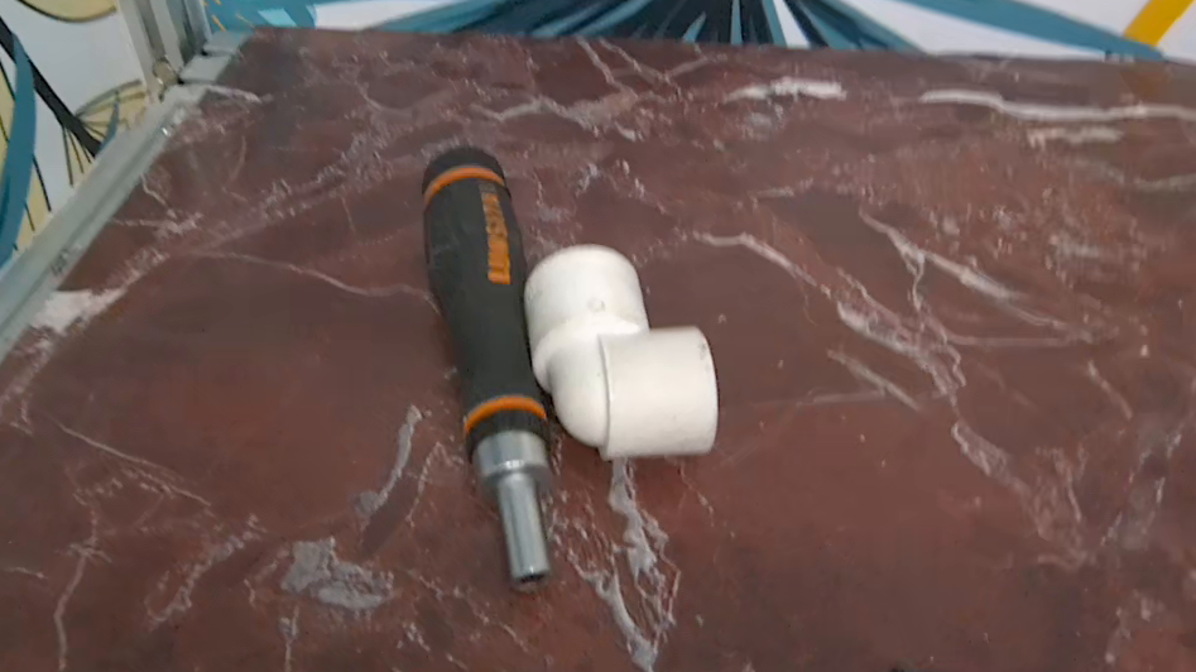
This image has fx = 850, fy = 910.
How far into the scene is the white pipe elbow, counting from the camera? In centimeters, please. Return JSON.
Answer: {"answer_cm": 23.7}
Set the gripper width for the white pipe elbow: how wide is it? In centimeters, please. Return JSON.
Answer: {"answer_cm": 5.0}
